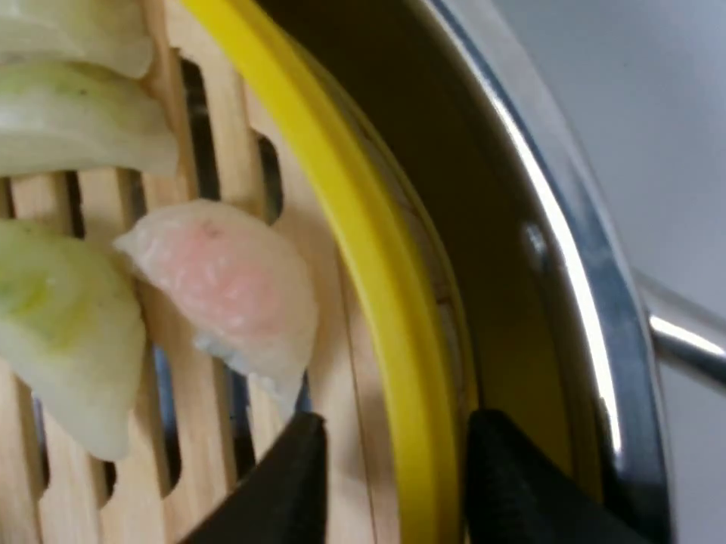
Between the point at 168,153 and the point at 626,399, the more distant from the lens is the point at 168,153.
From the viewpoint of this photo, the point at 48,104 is 13.3 centimeters away.
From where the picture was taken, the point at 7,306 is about 12.4 centimeters away.
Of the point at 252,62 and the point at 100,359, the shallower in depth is the point at 252,62.
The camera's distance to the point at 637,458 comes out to 8.8 centimeters.
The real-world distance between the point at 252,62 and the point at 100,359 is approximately 6.8 centimeters.
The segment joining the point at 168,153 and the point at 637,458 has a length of 10.2 centimeters.
